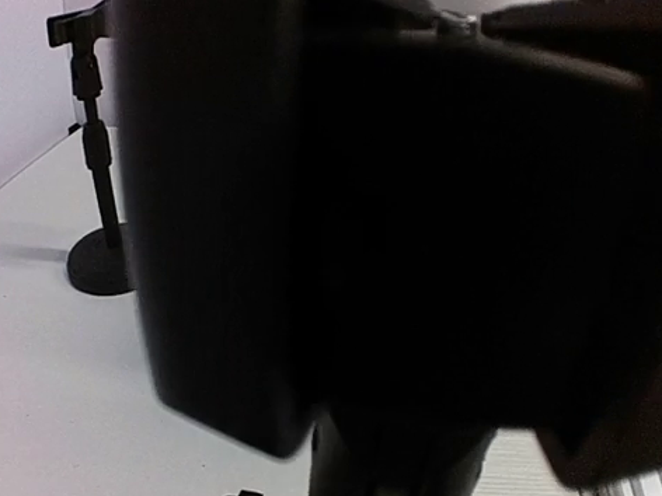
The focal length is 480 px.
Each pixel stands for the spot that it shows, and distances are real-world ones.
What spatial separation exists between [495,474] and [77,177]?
0.630m

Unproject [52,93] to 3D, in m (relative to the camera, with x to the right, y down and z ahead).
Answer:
(-0.497, -0.283, 0.729)

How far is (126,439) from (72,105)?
740 millimetres

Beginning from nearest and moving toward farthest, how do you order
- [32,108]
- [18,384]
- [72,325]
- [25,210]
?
[18,384]
[72,325]
[25,210]
[32,108]

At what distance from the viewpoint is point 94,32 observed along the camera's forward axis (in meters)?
0.325

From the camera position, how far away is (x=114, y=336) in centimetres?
37.2

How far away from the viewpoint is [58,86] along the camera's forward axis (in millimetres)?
740

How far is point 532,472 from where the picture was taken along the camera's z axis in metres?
0.289

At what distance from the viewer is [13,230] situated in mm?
495

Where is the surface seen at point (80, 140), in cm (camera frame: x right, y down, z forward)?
(-42.4, -18.7, 72.6)

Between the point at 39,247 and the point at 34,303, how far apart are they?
0.101 metres

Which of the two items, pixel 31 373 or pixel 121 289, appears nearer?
pixel 31 373

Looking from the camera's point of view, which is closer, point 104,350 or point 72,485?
point 72,485

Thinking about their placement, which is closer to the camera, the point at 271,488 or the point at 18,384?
the point at 271,488

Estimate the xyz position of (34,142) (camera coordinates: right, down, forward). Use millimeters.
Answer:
(-505, -187, 698)

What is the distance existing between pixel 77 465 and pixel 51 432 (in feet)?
0.129

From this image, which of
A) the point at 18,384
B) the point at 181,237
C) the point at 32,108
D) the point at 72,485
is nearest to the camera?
the point at 181,237

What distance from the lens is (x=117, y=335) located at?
0.374 metres

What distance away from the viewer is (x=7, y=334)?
35.9 centimetres

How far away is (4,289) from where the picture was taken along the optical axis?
40.8 centimetres

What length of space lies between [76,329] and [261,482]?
0.717 ft

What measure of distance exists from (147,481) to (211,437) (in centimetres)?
5.4

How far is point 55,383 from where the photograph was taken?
0.324 m
